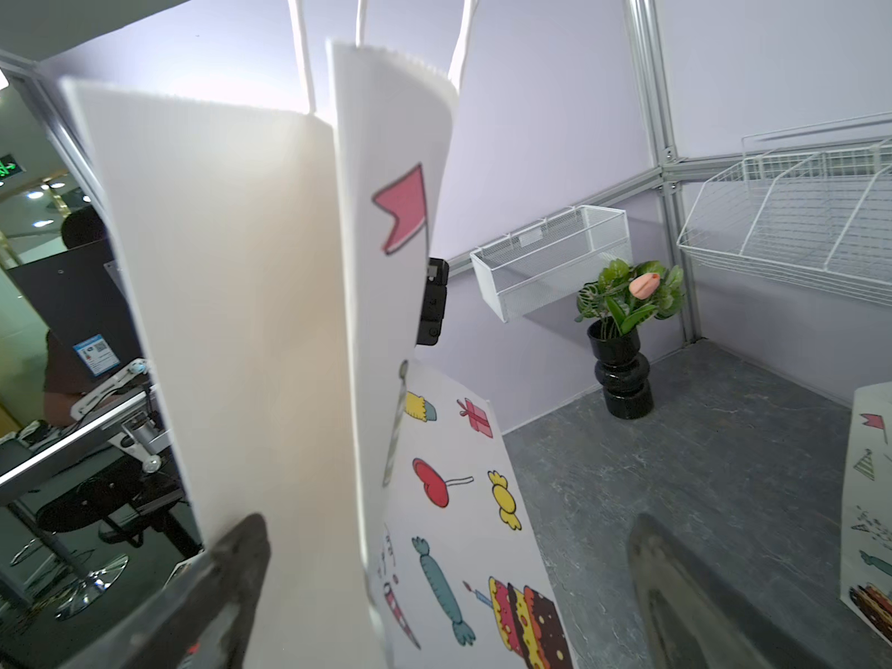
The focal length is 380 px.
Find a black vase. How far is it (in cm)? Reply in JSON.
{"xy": [621, 370], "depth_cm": 73.0}
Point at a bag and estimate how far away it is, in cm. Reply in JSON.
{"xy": [885, 507], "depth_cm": 33.1}
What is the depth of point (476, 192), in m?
0.76
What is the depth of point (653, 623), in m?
0.09
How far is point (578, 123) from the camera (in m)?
0.75
